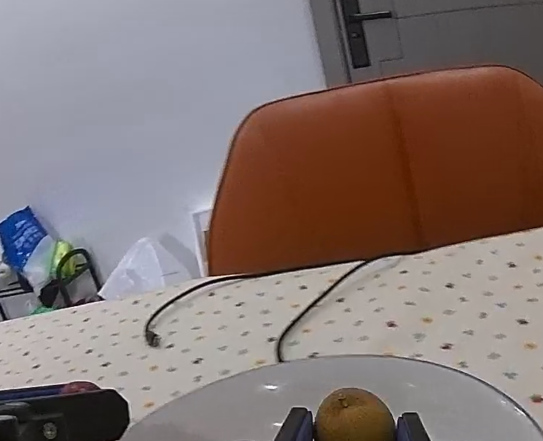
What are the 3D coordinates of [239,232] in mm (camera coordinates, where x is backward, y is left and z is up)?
(-563, 33, -12)

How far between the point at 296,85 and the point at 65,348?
1.31m

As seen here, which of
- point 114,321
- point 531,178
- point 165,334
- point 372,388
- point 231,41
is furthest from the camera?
point 231,41

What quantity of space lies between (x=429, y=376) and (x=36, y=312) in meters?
1.91

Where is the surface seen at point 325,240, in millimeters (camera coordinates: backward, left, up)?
(-584, -58, -21)

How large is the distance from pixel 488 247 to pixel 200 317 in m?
0.25

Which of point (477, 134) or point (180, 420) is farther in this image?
point (477, 134)

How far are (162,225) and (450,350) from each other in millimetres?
1647

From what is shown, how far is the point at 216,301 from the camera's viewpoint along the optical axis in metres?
0.48

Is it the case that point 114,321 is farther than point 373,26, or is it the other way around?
point 373,26

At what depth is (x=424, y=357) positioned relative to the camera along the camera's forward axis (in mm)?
311

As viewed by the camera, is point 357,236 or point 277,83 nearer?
point 357,236

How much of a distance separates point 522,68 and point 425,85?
1007 millimetres

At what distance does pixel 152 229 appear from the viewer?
189.6 cm

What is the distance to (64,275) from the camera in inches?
73.03

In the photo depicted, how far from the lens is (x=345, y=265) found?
0.48m

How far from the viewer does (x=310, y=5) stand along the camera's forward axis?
153.8 cm

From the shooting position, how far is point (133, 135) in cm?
181.1

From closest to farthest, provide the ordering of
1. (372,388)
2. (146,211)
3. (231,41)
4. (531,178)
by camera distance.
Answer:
1. (372,388)
2. (531,178)
3. (231,41)
4. (146,211)

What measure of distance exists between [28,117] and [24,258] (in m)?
0.52

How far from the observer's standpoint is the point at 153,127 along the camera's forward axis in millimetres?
1786

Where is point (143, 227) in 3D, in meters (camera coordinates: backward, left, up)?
(-1.904, 0.458, -0.018)

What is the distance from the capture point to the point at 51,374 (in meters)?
0.42
